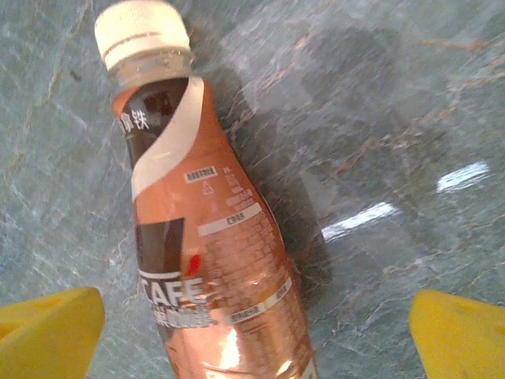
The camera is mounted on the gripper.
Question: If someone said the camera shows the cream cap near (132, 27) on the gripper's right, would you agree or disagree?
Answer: disagree

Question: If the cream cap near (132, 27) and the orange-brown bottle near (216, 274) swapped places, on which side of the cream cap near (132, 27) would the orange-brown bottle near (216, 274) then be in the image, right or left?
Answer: left

